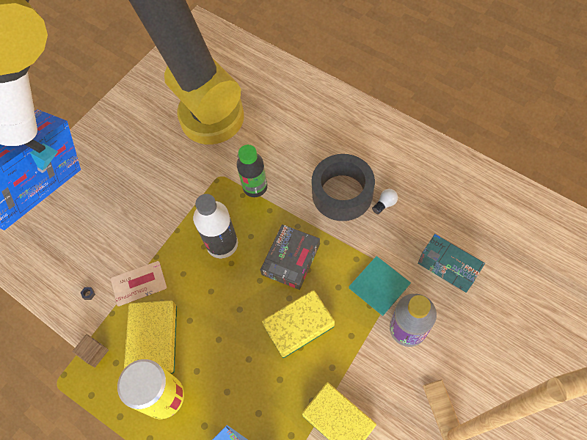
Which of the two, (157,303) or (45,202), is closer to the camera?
(157,303)

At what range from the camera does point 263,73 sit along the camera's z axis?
3.758ft

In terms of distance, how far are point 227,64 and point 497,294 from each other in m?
0.682

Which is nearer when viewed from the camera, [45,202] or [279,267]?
[279,267]

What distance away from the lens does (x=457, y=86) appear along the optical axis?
2.187 m

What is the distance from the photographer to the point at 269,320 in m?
0.893

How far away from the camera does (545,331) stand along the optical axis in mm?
895

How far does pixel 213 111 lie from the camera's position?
3.284 feet

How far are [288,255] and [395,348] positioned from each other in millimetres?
227

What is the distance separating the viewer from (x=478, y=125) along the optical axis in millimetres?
2106

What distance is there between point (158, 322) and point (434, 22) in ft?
6.246

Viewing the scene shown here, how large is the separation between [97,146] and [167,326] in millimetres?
404

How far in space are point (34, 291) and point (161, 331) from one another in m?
0.247

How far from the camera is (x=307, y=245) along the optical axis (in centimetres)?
94.9

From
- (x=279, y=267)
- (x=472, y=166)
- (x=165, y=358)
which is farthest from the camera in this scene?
(x=472, y=166)

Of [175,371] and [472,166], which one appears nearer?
[175,371]

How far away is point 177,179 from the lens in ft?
3.439

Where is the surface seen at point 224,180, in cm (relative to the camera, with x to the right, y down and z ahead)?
(-12.6, -7.3, 104.2)

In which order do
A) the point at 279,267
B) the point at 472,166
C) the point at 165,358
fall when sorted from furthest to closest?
the point at 472,166
the point at 279,267
the point at 165,358

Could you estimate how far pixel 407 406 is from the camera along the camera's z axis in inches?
33.70

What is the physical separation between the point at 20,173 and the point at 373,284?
565 mm

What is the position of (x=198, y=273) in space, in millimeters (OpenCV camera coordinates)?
(-161, 91, 965)

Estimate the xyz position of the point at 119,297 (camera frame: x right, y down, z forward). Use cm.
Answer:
(-29.0, 13.0, 95.3)
